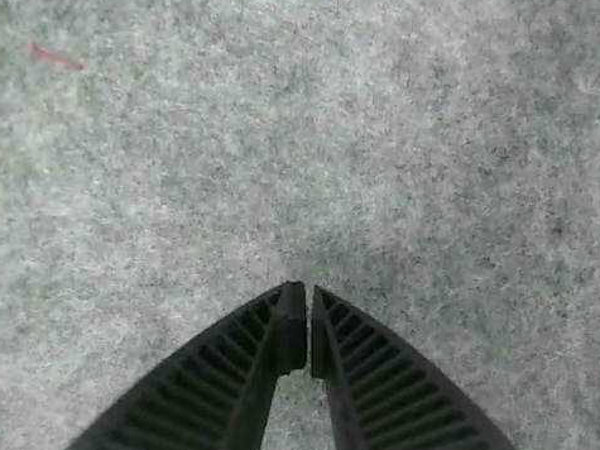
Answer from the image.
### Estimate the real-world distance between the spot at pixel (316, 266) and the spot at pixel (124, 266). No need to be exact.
5 cm

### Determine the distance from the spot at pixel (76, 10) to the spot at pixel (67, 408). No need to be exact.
10 cm

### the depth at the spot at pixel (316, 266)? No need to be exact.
14 cm

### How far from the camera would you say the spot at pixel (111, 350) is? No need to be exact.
14 cm

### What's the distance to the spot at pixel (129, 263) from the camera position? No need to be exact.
15 cm

